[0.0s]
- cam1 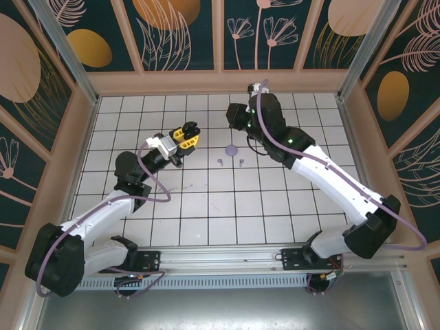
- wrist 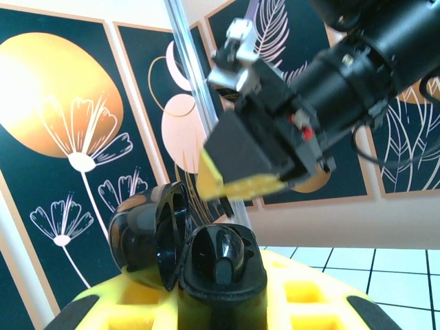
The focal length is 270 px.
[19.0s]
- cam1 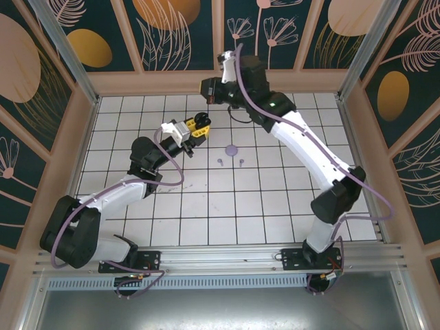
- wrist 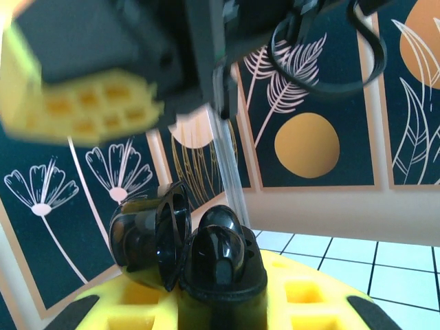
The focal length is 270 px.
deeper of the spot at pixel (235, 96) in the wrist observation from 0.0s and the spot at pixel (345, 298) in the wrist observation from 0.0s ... spot at pixel (235, 96) in the wrist observation from 0.0s
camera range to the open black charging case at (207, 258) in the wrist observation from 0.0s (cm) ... 7
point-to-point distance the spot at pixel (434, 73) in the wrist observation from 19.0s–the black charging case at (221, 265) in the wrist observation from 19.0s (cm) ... 68
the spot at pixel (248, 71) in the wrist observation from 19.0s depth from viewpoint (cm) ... 76
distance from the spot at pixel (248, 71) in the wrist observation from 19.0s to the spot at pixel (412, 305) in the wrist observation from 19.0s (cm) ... 63
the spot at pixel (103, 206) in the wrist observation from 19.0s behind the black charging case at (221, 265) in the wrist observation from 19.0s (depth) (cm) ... 49
